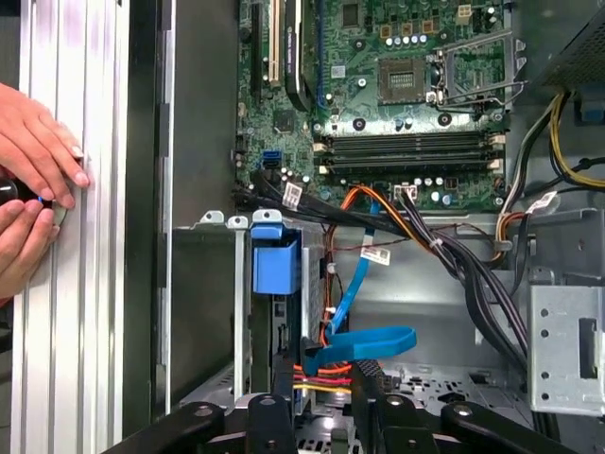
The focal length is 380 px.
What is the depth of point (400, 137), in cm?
33.3
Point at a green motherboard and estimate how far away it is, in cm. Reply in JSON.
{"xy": [406, 94], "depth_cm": 33.7}
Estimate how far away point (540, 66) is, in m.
0.270
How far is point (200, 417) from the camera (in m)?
0.103
